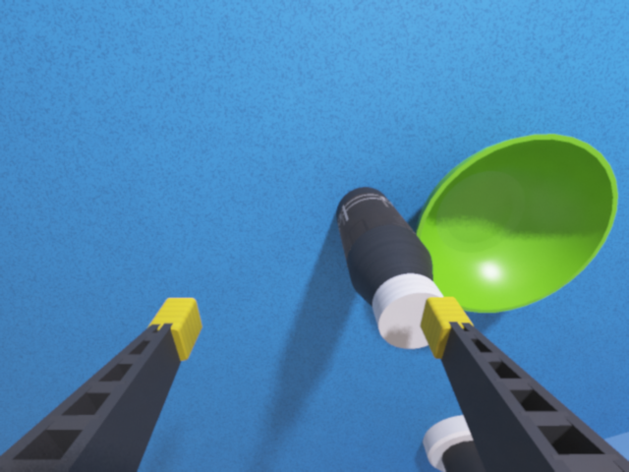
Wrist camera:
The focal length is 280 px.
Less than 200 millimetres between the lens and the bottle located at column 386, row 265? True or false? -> True
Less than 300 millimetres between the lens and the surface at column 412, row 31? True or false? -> True
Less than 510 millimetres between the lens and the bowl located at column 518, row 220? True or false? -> True
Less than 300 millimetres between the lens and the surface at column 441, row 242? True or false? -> True
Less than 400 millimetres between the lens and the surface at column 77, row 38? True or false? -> True
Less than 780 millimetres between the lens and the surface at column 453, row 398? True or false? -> True
